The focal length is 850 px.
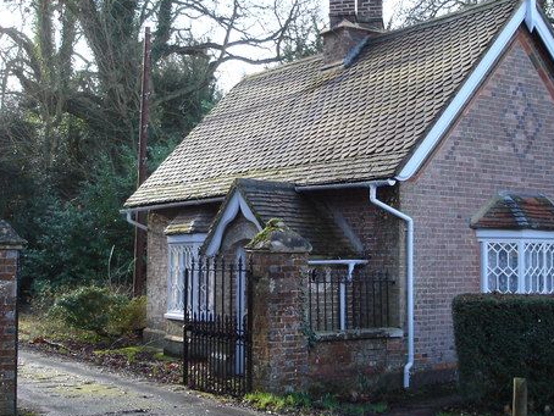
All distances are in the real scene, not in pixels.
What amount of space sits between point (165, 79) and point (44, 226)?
794 cm

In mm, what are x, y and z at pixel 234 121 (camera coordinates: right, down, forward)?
(-1009, -2077, 20199)

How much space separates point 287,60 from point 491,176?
66.0 feet

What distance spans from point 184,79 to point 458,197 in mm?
20051

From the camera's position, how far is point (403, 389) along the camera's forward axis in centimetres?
1315

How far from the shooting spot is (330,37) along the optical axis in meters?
18.9

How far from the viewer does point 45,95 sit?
3023cm

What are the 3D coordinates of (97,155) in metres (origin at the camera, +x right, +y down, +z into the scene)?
(-6.57, -1.92, 30.88)

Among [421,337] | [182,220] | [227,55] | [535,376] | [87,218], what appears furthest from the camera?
[227,55]

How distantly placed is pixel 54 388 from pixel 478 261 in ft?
23.7

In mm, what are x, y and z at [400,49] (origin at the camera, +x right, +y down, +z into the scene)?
(2523, -3231, 17094)

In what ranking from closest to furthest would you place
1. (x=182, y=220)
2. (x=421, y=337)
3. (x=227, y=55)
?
(x=421, y=337) → (x=182, y=220) → (x=227, y=55)

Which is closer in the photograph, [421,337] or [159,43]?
[421,337]

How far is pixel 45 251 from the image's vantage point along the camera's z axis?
27.3 meters

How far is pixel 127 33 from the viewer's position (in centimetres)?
3025

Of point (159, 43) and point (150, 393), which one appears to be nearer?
point (150, 393)

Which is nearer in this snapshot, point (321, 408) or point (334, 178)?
point (321, 408)

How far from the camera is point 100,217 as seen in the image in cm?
2712

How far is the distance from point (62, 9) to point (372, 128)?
1821cm

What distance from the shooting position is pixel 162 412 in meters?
11.1

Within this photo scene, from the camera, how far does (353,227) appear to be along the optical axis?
14346 mm

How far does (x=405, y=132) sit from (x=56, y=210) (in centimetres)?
1693

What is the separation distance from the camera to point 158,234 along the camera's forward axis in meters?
19.6
